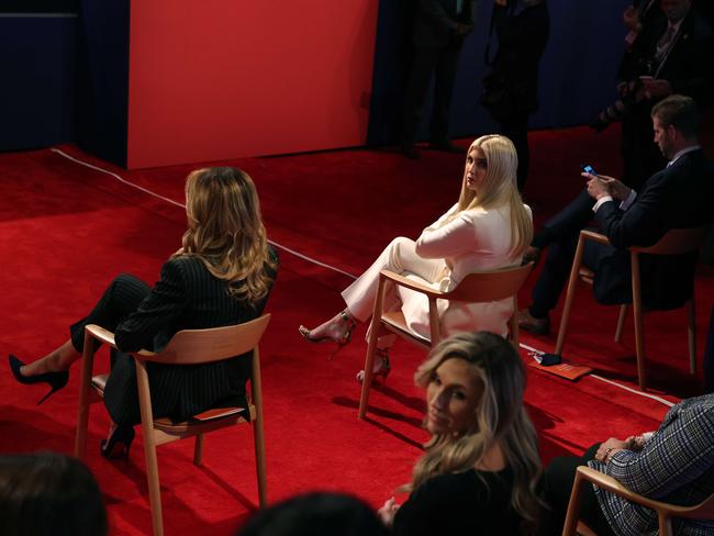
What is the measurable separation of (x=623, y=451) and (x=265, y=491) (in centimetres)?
175

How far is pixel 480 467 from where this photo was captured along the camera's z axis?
509cm

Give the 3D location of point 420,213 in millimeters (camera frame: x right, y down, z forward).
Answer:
(460, -396, 15664)

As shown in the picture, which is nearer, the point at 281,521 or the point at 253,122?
the point at 281,521

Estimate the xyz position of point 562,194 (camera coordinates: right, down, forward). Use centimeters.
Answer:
(169, -60, 1767)

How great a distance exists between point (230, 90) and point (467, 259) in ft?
26.8

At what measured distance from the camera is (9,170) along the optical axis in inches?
605

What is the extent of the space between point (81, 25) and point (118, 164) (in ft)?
3.53

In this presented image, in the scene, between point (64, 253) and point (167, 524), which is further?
point (64, 253)

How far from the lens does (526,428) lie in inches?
207

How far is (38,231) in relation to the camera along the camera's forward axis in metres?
13.1

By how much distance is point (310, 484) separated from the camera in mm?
8039

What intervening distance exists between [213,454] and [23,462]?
5.24m

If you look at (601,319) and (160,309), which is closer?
(160,309)

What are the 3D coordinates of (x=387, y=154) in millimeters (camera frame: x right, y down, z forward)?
(264, -995, 18812)

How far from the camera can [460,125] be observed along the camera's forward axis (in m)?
20.6

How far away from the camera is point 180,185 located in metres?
15.6

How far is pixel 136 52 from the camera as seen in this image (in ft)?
50.9

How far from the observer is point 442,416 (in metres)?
5.30

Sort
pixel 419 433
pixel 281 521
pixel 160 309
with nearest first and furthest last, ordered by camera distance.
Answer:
1. pixel 281 521
2. pixel 160 309
3. pixel 419 433

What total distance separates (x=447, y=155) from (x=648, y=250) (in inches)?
365

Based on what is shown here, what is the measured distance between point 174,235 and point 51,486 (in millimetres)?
10379

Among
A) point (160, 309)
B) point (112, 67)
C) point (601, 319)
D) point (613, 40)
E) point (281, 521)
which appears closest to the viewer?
point (281, 521)
